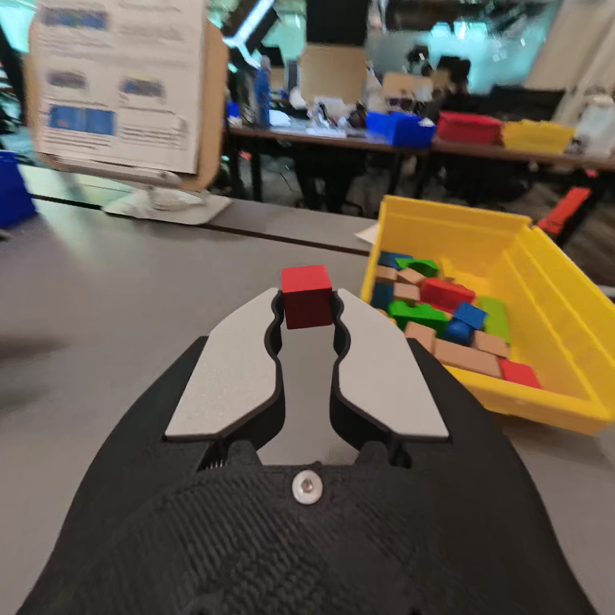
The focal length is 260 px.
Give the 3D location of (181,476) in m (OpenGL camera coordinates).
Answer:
(-0.027, -0.036, -0.055)

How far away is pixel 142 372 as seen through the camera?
26.1 centimetres

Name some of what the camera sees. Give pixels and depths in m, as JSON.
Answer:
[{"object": "yellow bin", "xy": [549, 332], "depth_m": 0.270}, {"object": "blue bin", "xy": [13, 189], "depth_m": 0.458}, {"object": "red cube", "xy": [307, 301], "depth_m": 0.133}, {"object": "stand", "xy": [116, 86], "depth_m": 0.407}, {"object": "grey table", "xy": [133, 316], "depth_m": 0.317}]

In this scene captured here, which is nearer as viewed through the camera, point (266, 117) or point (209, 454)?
point (209, 454)

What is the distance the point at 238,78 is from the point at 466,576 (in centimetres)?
196.8

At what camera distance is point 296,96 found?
1.783 metres

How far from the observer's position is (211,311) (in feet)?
1.095

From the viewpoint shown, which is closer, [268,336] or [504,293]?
[268,336]

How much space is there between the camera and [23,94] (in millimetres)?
684

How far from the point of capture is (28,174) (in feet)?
2.182

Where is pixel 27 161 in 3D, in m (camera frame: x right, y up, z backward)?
(-3.137, 1.628, -2.886)

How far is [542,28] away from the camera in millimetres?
4847

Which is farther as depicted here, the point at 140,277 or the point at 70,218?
the point at 70,218

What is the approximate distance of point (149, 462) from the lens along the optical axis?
57 mm

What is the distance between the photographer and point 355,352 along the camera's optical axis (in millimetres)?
87

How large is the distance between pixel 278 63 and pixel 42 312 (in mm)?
4292

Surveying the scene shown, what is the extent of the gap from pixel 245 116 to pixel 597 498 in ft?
6.353

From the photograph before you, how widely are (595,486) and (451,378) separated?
263 millimetres
